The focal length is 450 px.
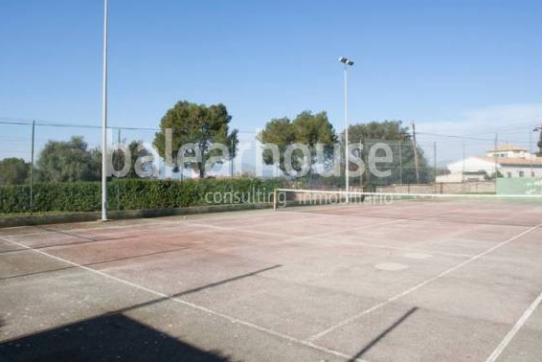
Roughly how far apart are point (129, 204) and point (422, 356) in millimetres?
19145

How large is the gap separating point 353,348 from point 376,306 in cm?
184

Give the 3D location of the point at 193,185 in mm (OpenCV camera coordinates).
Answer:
(-4467, 254, 25548)

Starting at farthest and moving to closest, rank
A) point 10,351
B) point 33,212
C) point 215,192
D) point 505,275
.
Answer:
point 215,192
point 33,212
point 505,275
point 10,351

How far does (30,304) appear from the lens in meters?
7.02

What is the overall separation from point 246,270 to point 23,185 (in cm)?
1359

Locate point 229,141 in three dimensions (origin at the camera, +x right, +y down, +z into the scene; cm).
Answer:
(-314, -295, 3306)

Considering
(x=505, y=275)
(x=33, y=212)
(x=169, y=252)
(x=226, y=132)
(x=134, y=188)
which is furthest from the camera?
(x=226, y=132)

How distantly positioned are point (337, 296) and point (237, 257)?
4.19 meters

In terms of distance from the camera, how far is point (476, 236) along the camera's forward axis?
15999 mm

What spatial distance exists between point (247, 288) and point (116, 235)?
351 inches

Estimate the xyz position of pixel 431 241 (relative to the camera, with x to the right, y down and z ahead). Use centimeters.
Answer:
(501, 191, 1438)

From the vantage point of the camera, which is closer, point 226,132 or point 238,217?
point 238,217

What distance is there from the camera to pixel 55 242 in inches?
531

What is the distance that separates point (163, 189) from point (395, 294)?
17.7 metres

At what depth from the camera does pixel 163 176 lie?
82.2 ft

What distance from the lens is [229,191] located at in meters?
28.0

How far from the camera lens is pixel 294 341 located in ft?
18.5

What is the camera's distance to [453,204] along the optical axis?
34.9 meters

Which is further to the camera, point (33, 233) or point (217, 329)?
point (33, 233)

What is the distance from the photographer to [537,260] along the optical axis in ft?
38.1

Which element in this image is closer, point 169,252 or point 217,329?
point 217,329

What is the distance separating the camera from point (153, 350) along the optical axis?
5254mm
